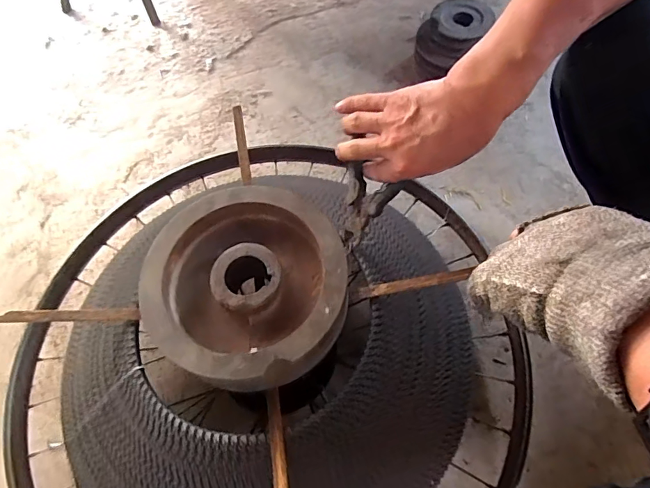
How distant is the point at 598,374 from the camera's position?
19.7 cm

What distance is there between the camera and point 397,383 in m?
0.455

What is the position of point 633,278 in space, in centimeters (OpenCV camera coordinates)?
(13.5, 1.5, 19.0)

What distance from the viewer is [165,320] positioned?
41.1 centimetres

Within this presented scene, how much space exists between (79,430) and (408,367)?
0.364m

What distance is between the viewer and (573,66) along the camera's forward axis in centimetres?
40.5

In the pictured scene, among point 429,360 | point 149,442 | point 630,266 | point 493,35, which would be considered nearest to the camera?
point 630,266

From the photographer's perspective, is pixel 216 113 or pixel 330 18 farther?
pixel 330 18

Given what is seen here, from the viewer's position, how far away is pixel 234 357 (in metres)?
0.391

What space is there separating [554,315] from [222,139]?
2.330 ft

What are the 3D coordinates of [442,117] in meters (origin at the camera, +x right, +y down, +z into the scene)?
(0.102, -0.109, 0.376)

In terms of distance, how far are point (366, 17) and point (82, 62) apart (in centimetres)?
61.3

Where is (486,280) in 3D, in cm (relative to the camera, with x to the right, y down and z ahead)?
(9.9, 2.2, 26.8)

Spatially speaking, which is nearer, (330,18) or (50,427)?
(50,427)

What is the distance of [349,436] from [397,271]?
0.185 metres

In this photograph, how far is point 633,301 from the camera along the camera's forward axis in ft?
0.607

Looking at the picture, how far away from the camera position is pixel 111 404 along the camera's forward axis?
1.518 feet

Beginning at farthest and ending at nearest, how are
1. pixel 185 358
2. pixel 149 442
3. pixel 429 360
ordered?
pixel 429 360 → pixel 149 442 → pixel 185 358

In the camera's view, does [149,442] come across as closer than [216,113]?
Yes

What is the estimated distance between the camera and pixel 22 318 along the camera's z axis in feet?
1.473

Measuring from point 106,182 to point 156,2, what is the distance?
523mm

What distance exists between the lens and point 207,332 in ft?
1.404

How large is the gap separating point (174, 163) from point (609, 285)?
2.434 ft
